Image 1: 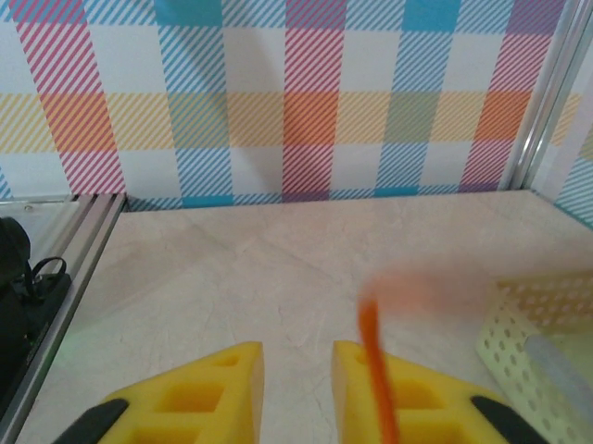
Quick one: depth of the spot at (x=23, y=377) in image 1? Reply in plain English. About 30.8 centimeters.
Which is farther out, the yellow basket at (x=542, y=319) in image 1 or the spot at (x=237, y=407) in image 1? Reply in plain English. The more distant is the yellow basket at (x=542, y=319) in image 1.
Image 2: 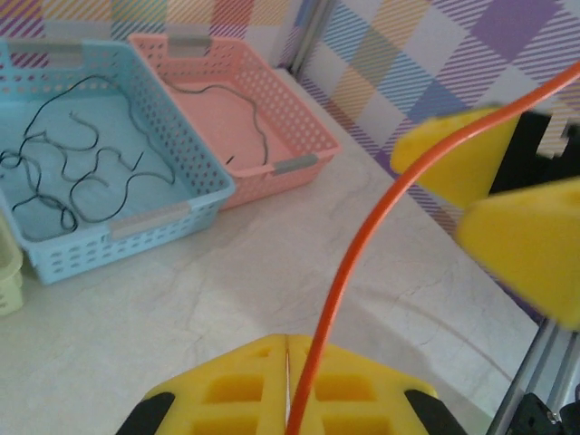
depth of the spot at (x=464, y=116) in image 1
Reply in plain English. 63.2 centimeters.
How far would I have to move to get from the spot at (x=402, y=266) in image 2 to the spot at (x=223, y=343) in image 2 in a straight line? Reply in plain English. Somewhere around 30.6 centimeters.
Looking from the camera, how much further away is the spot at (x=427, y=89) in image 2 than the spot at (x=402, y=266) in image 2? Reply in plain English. 12.1 centimeters farther.
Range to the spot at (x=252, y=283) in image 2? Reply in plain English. Maybe 42.9 centimeters.
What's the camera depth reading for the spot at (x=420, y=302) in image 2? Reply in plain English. Close to 51.5 centimeters.
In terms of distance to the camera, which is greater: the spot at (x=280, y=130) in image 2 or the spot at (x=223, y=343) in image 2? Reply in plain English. That's the spot at (x=280, y=130) in image 2.
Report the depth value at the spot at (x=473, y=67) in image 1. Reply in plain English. I'd estimate 58.9 centimeters.
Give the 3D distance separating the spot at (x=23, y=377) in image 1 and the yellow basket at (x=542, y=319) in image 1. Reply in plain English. Straight line: 47.3 centimeters.
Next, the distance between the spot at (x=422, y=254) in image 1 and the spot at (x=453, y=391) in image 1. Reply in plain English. Close to 43.8 centimeters.
